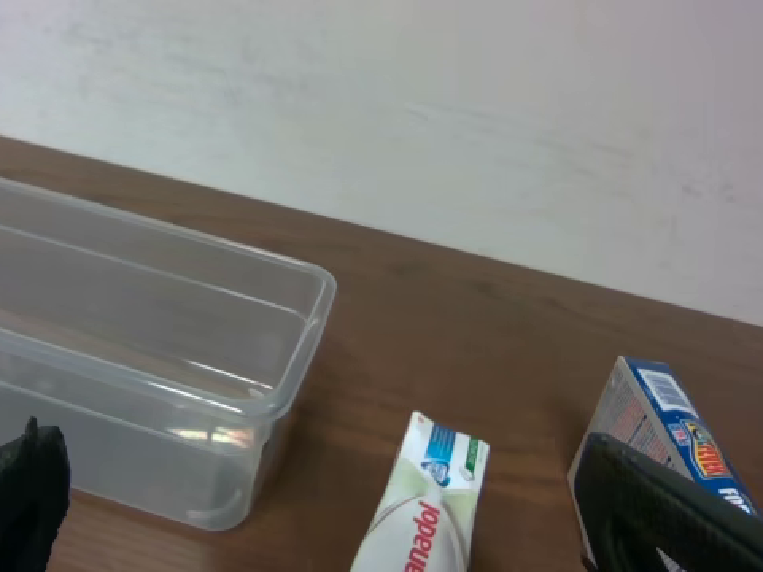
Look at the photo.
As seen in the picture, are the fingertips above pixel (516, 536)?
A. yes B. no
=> A
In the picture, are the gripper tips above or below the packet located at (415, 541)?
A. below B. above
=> B
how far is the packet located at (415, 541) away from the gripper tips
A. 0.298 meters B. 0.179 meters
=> B
